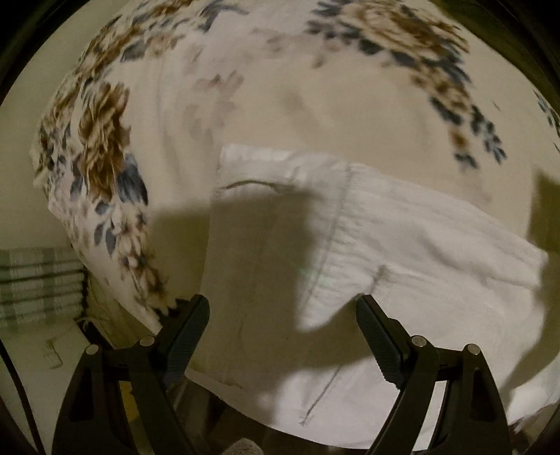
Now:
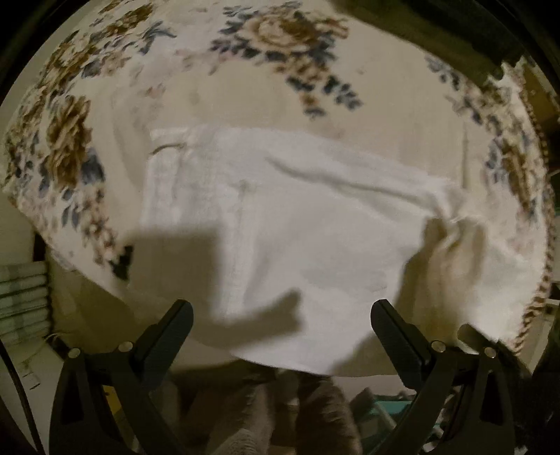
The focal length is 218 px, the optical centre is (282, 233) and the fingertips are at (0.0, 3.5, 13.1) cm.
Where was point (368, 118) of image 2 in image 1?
[514, 180]
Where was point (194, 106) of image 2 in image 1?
[292, 114]
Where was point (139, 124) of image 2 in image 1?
[199, 130]
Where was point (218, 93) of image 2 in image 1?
[333, 100]
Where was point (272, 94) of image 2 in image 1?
[412, 118]
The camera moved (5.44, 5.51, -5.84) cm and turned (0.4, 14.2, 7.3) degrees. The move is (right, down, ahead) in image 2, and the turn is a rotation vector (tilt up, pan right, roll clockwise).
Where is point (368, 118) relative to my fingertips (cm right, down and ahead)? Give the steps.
Same point in image 1: (514, 180)
Lens distortion: too large to triangulate
Depth ~ 18.6 cm
Right of the camera ~ 8.7 cm
Down from the camera ~ -11.7 cm
Offset = (right, down, depth) - fingertips = (8.7, -11.7, 18.6) - (0.0, 3.5, 13.1) = (8.7, -15.2, 5.5) cm
Between the fingers? no
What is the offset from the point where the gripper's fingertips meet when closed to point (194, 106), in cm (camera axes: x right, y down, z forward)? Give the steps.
Same point in image 1: (292, 114)
Lens distortion: too large to triangulate
Depth ~ 18.1 cm
Right of the camera ~ -8.9 cm
Down from the camera ~ -12.9 cm
Offset = (right, down, depth) - fingertips = (-8.9, -12.9, 18.1) - (0.0, 3.5, 13.1) = (-8.9, -16.4, 5.0) cm
Between the fingers? no
